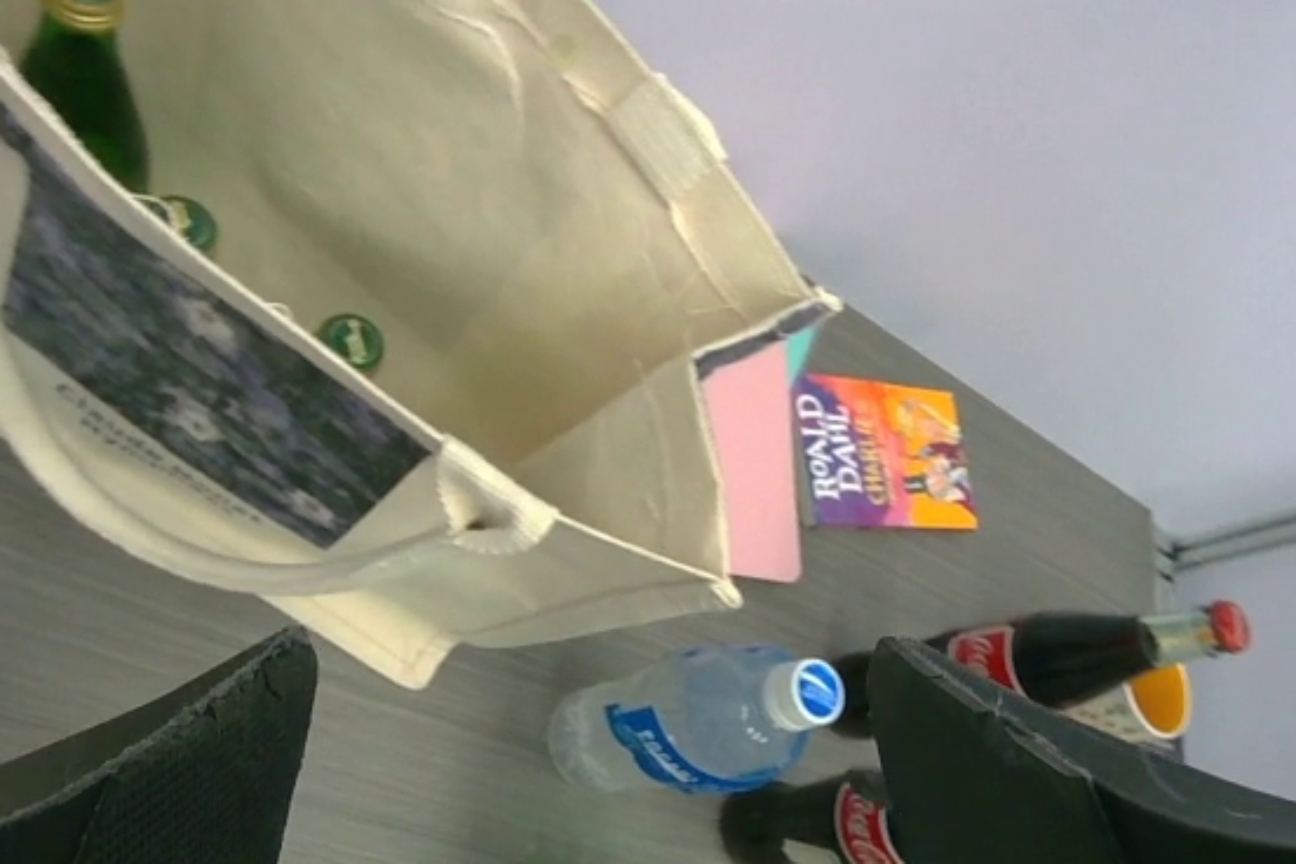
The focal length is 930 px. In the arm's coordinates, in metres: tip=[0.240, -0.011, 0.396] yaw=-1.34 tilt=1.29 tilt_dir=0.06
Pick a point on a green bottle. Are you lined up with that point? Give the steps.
Green bottle: pixel (83, 71)
Spot straight below the gripper: (221, 817)
Offset right in the image ~ -0.116 m
Offset up in the image ~ 0.278 m
Image right, in the arm's axes = (cos(yaw), sin(yaw)) = (cos(-1.34), sin(-1.34)) = (0.229, -0.973)
Image up, in the arm's axes = (-sin(yaw), cos(yaw)) = (0.973, 0.229)
Move = offset right * image right + offset up * image up = -0.116 * (0.229, -0.973) + 0.278 * (0.973, 0.229) = (0.244, 0.177) m
Goal = tip + move = (0.240, -0.011) + (0.244, 0.177) = (0.484, 0.166) m
Distance to move = sqrt(0.244**2 + 0.177**2) = 0.301 m
Lined up (within 0.02 m)? 0.301 >= 0.02, so no
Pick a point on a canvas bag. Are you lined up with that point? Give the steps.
Canvas bag: pixel (412, 186)
Spot straight below the gripper: (221, 817)
Offset right in the image ~ 0.015 m
Offset up in the image ~ 0.254 m
Image right, in the arm's axes = (cos(yaw), sin(yaw)) = (cos(-1.34), sin(-1.34)) = (0.229, -0.973)
Image up, in the arm's axes = (-sin(yaw), cos(yaw)) = (0.973, 0.229)
Move = offset right * image right + offset up * image up = 0.015 * (0.229, -0.973) + 0.254 * (0.973, 0.229) = (0.251, 0.044) m
Goal = tip + move = (0.240, -0.011) + (0.251, 0.044) = (0.491, 0.033) m
Distance to move = sqrt(0.251**2 + 0.044**2) = 0.255 m
Lined up (within 0.02 m)? 0.255 >= 0.02, so no
